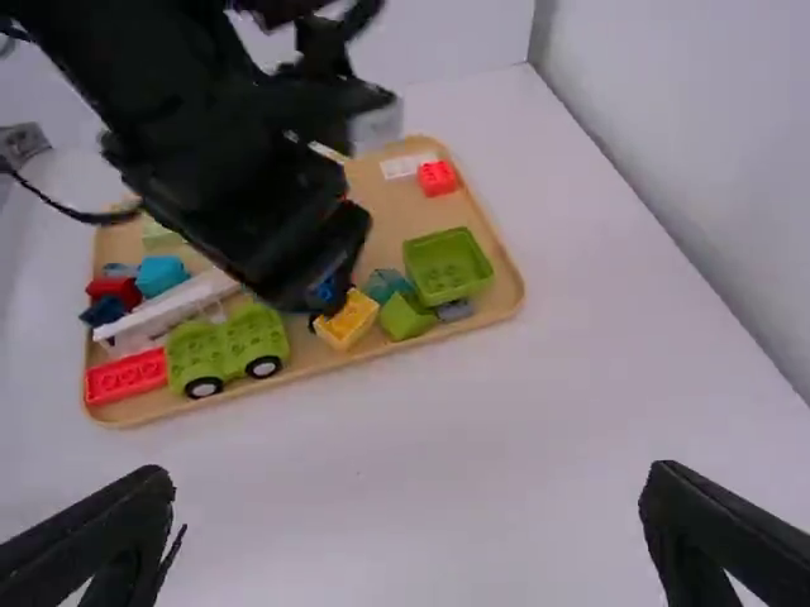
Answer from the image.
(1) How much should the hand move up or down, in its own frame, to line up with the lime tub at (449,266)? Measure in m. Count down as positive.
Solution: 0.082
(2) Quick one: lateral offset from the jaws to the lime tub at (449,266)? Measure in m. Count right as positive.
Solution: 0.035
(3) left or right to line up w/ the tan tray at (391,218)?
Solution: left
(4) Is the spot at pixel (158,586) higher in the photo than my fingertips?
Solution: no
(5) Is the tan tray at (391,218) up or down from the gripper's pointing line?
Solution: down
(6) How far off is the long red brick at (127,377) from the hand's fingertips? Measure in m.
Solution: 0.384
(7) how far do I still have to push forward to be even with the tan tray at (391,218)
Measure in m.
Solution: 0.429
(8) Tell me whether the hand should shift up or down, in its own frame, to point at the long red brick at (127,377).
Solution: down
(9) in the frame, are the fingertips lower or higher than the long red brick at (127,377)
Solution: lower
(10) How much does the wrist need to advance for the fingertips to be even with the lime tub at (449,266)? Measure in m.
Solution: 0.336
